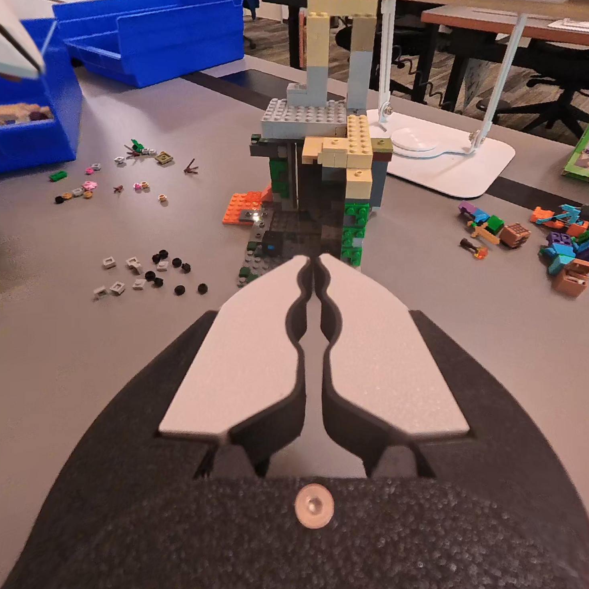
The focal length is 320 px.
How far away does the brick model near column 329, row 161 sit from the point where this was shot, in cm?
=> 20.7 centimeters, roughly.
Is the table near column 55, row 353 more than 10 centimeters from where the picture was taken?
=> yep
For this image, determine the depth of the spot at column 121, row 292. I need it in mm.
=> The camera is 260 millimeters from the spot at column 121, row 292.
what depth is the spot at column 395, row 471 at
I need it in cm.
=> Looks like 5.7 centimeters.
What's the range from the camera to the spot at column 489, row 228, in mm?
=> Maybe 284 millimeters.
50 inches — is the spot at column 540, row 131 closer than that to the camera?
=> nope
